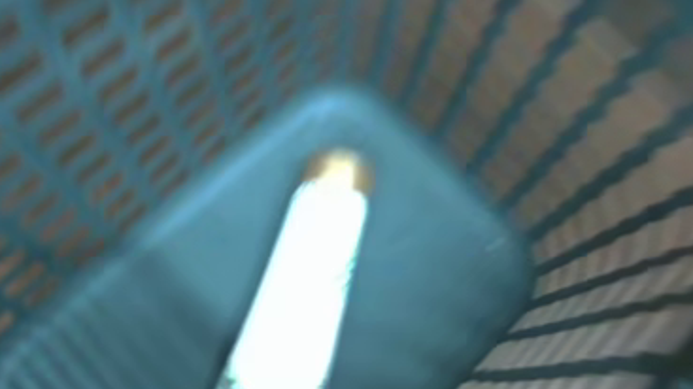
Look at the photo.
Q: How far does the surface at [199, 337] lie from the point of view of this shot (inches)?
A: 15.9 in
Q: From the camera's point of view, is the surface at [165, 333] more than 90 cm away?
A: no
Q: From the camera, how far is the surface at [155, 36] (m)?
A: 0.306 m
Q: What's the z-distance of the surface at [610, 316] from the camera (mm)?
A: 288 mm
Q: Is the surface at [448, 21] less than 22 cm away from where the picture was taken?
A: no
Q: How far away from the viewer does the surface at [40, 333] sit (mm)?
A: 394 mm
